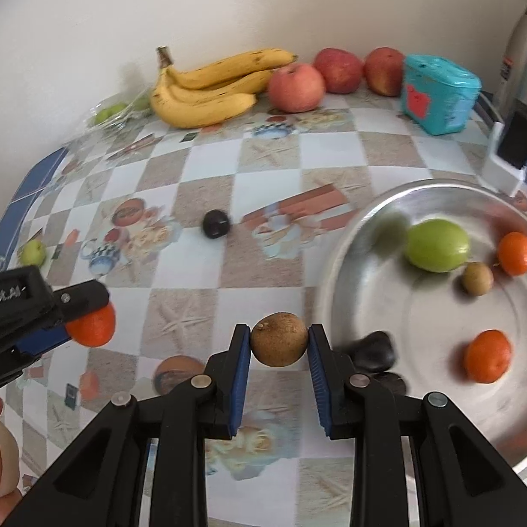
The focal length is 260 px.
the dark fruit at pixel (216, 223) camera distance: 21.2 centimetres
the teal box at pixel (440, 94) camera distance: 19.8 centimetres
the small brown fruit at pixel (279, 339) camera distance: 10.4 centimetres
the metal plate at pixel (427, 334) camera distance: 16.0 centimetres
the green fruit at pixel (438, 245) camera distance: 15.6 centimetres
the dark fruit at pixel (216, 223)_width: 2.6 centimetres
